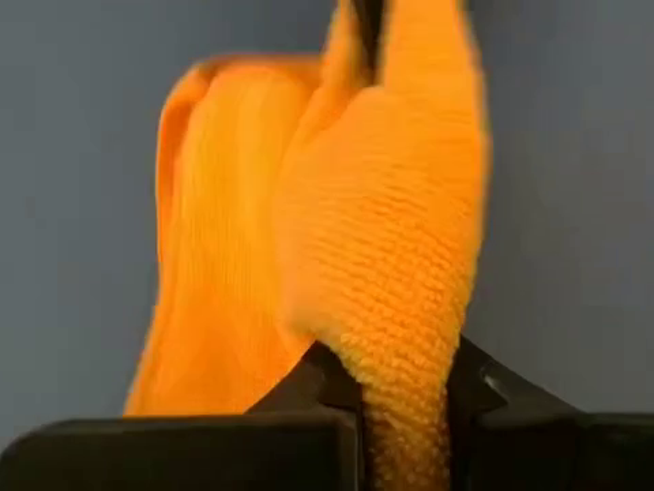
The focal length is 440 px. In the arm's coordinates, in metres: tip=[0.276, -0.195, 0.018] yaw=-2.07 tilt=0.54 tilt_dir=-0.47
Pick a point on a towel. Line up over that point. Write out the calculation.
Towel: pixel (406, 358)
Going straight down, the gripper lands at: (380, 328)
Offset right in the picture ≈ 0.001 m
Offset up in the picture ≈ -0.005 m
Picture right, in the arm's axes = (cos(yaw), sin(yaw)) = (cos(-2.07), sin(-2.07)) = (-0.479, -0.878)
Picture up, in the arm's axes = (-sin(yaw), cos(yaw)) = (0.878, -0.479)
Move = offset right · picture right + offset up · picture up = 0.001 · (-0.479, -0.878) + (-0.005) · (0.878, -0.479) = (-0.005, 0.002) m
New position = tip + move = (0.276, -0.195) + (-0.005, 0.002) = (0.271, -0.193) m
Distance to move = √((-0.005)² + 0.002²) = 0.005 m
Lined up already (within 0.02 m)? 0.005 < 0.02, so yes
